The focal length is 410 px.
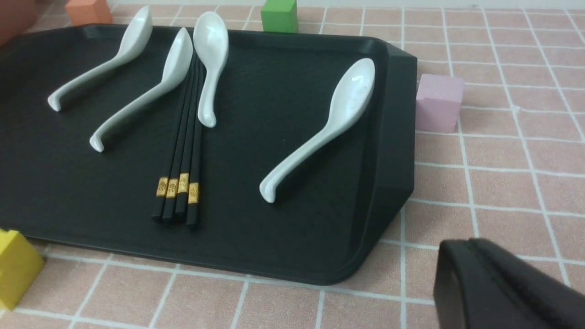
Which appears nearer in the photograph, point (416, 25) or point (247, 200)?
point (247, 200)

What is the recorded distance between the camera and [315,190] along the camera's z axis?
346mm

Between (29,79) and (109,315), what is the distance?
1.114ft

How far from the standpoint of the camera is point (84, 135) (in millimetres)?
411

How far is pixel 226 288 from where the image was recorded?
0.291 m

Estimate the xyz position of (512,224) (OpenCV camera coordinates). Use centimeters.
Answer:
(16.6, 4.3, 31.5)

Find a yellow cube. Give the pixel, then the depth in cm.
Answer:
(14, 264), 28.7 cm

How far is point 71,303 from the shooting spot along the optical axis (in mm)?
291

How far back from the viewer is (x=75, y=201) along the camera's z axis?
0.352m

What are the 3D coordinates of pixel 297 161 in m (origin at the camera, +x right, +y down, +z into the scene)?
(0.004, -0.005, 0.340)

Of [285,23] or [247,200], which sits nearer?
[247,200]

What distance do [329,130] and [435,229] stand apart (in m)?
0.120

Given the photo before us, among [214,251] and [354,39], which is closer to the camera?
[214,251]

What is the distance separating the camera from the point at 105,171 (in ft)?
1.230

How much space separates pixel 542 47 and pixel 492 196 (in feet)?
0.866

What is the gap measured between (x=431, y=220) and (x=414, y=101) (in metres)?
0.105

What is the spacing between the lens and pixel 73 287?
0.300 meters

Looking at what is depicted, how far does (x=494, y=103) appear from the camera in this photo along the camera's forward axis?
42.0 cm
